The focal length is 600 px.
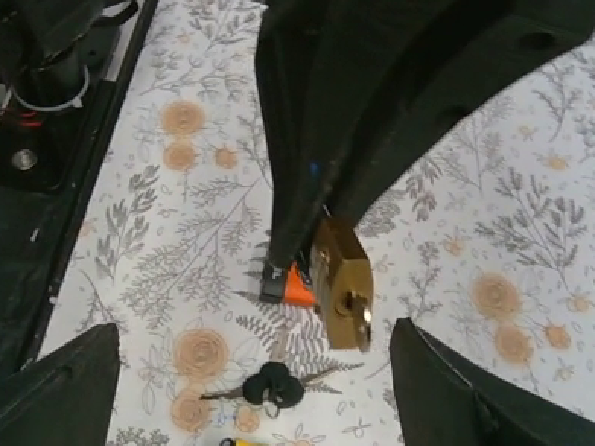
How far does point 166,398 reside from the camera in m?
0.41

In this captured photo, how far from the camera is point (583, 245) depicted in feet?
1.70

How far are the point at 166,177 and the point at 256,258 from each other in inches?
4.10

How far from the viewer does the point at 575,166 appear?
0.56 m

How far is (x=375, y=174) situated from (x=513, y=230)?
1.236 feet

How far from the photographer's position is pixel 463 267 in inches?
19.38

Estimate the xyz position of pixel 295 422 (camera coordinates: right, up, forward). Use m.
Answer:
(-0.001, -0.140, 0.411)

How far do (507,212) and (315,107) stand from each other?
40.6 centimetres

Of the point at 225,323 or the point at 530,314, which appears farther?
the point at 530,314

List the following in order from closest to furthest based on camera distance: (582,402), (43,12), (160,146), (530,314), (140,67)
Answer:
1. (43,12)
2. (582,402)
3. (530,314)
4. (160,146)
5. (140,67)

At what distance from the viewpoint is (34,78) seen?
466 millimetres

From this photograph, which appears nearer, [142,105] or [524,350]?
[524,350]

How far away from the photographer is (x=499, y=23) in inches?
5.14

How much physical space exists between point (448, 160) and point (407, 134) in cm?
39.4

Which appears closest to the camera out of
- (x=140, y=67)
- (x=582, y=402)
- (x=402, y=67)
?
(x=402, y=67)

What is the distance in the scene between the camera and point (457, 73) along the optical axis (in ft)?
0.48

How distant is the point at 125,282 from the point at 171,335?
0.06m

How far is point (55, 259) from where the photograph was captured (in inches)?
17.64

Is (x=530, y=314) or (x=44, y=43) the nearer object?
(x=44, y=43)

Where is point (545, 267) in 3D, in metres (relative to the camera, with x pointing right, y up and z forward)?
(0.204, -0.037, 0.503)

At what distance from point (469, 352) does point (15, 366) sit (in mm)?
333

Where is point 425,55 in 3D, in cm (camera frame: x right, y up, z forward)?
(3.1, 4.1, 15.3)

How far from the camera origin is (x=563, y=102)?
600mm
